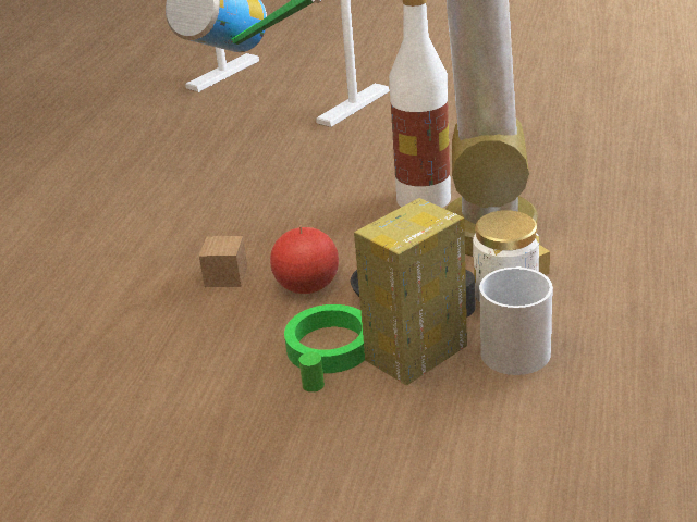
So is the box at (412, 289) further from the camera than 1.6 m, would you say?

No

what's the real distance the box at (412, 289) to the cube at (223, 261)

0.3 m

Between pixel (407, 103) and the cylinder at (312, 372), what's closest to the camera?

The cylinder at (312, 372)

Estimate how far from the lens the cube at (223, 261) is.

1.3 m

